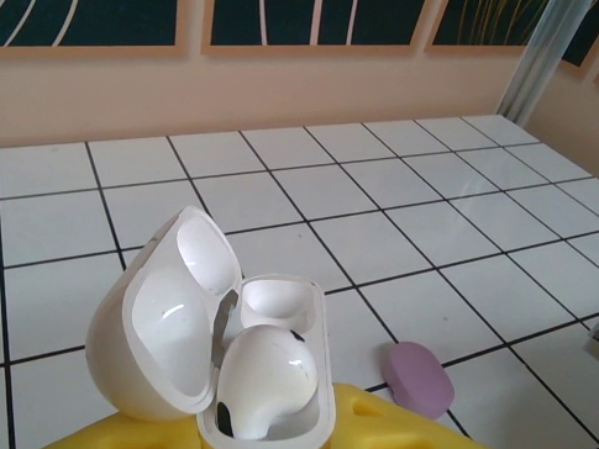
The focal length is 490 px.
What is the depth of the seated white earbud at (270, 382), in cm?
7.6
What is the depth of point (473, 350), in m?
0.421
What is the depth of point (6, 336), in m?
0.364
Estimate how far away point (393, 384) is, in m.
0.369
